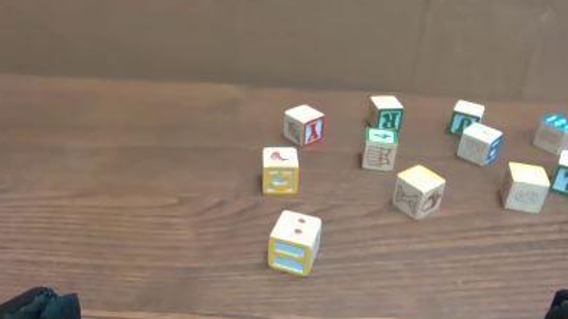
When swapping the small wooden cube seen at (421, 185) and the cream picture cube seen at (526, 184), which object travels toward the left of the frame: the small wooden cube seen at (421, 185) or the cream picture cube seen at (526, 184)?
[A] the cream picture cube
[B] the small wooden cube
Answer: A
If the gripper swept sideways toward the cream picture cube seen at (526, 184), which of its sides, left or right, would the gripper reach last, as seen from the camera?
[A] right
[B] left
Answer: A
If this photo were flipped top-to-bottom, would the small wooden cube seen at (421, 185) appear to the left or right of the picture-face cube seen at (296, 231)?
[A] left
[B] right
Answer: B
